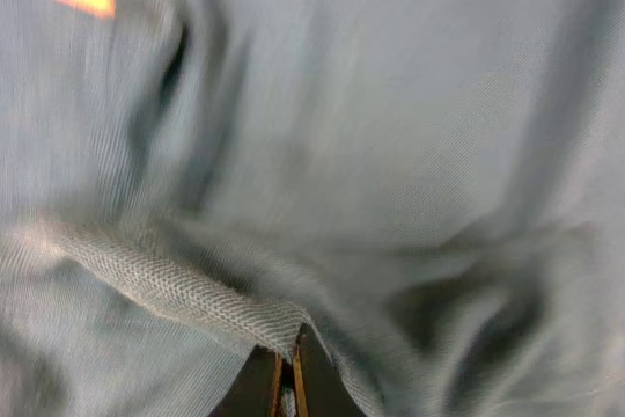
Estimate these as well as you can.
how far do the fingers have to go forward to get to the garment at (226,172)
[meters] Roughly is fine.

0.07 m.

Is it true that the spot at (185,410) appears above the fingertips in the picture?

No.

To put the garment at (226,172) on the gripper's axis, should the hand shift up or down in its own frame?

Up.

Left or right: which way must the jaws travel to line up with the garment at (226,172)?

Left.

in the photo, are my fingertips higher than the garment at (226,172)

No.

